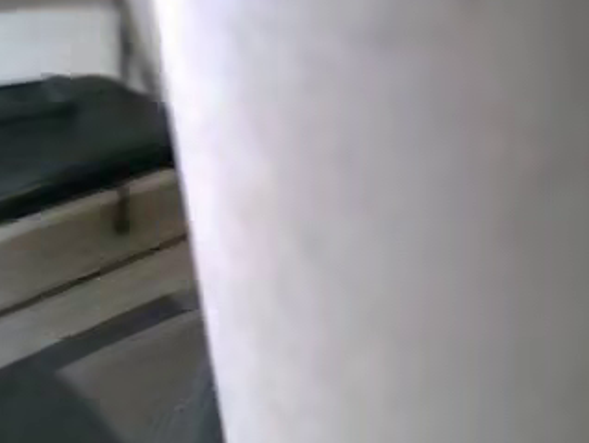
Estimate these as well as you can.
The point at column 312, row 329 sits 5.2cm from the camera.
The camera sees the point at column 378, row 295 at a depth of 4.9cm.
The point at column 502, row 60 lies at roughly 4.0cm from the camera.
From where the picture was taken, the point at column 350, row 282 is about 4.9cm away.
